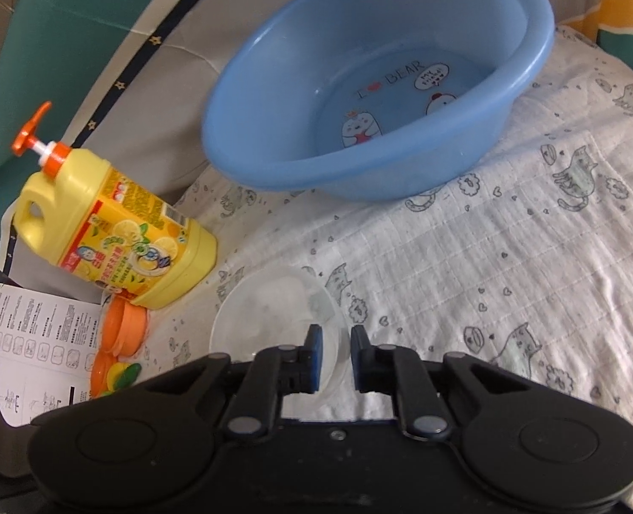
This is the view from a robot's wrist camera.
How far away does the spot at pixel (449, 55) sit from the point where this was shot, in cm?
23.9 cm
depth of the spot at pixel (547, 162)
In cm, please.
15.9 cm
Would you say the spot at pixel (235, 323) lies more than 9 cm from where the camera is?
yes
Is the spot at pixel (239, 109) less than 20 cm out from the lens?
no
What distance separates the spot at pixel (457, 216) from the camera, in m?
0.187 m
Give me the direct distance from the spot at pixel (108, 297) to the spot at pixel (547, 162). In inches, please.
26.7 in
